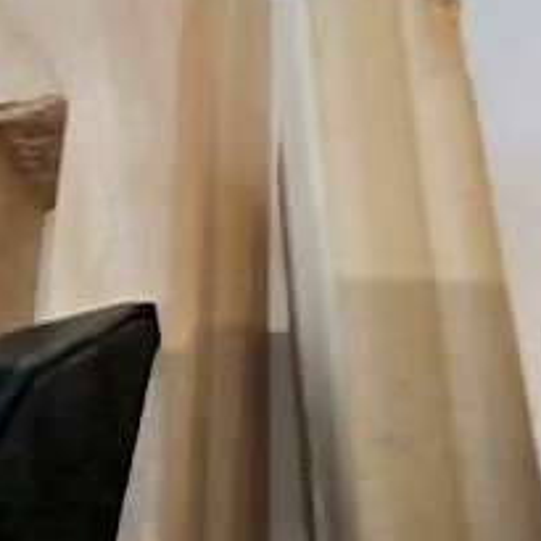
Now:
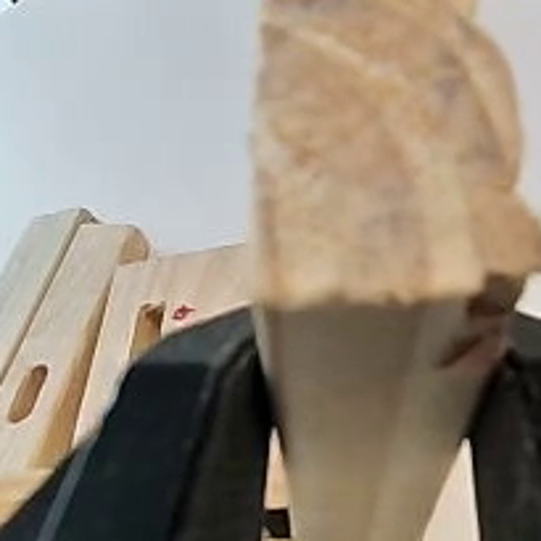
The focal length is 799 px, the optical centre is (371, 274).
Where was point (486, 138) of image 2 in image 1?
moved
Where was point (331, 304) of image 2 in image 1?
moved
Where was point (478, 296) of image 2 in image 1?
moved
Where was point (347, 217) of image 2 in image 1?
moved
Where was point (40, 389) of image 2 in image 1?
out of view
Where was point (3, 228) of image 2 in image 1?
out of view
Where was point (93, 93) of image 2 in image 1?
out of view
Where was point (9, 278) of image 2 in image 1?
out of view
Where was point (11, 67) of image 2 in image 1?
out of view
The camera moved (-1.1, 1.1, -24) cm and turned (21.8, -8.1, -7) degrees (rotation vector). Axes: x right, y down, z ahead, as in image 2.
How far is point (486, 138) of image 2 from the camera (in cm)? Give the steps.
Match in image 1: it moved, so can't triangulate
Depth ≈ 7.2 cm
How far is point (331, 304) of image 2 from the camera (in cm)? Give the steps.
Match in image 1: it moved, so can't triangulate
Depth ≈ 6.9 cm
